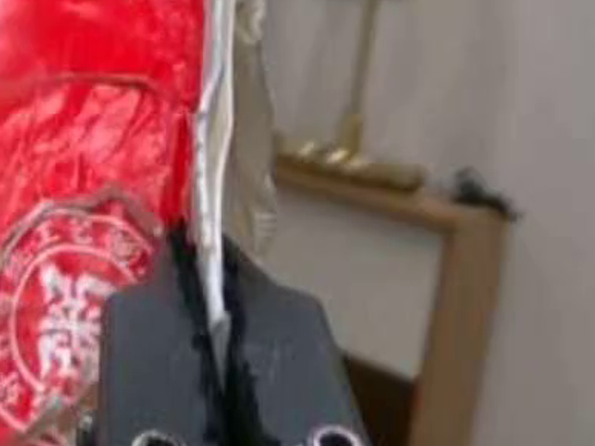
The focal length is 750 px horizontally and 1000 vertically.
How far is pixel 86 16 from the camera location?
17.0cm

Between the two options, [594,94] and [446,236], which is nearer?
[446,236]

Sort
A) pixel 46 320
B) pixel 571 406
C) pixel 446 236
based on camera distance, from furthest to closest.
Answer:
pixel 571 406
pixel 446 236
pixel 46 320

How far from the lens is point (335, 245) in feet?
3.313

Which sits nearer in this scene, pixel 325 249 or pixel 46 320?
pixel 46 320

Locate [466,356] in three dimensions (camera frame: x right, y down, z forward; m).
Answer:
(0.235, 0.146, 1.153)

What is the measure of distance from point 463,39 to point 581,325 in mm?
380

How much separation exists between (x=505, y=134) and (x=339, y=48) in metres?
0.298

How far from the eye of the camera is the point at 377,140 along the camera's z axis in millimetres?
1359

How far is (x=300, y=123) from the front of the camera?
1404 millimetres

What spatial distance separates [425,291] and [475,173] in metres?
0.366

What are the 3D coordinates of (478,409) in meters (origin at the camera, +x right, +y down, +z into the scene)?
(0.281, 0.227, 1.278)

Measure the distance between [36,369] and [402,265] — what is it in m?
0.860

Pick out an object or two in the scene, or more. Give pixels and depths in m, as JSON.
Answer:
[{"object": "red sheet", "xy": [37, 243], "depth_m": 0.148}]

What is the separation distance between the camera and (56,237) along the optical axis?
0.148 m

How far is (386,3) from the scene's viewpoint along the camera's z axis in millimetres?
1363

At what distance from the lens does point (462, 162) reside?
1.302 metres

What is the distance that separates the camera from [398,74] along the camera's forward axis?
134.9 cm
